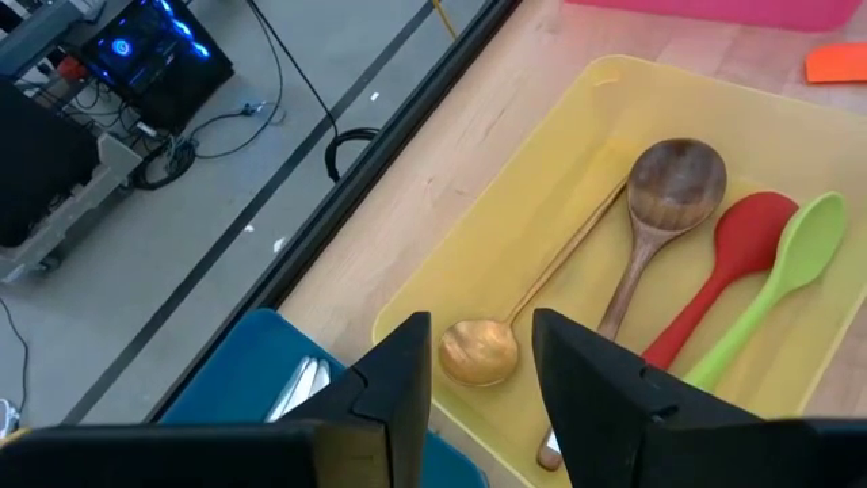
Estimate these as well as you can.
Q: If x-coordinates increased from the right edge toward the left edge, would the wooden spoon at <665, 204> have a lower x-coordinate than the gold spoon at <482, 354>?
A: yes
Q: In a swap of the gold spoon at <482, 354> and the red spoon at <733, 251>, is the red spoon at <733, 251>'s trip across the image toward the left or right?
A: left
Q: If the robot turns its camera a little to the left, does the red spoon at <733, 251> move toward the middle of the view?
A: no
